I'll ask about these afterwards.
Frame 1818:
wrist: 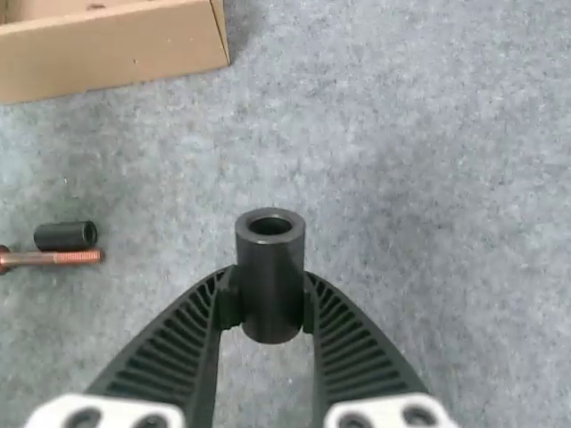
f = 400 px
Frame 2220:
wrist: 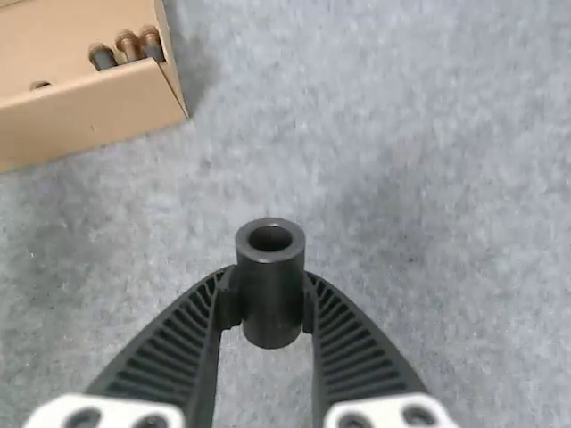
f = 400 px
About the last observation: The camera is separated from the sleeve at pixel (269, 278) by 11.3 centimeters.
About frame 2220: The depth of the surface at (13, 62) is 35.6 centimeters.
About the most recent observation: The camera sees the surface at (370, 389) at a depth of 8.4 centimeters.
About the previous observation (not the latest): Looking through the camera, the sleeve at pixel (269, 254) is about 11.2 centimeters away.
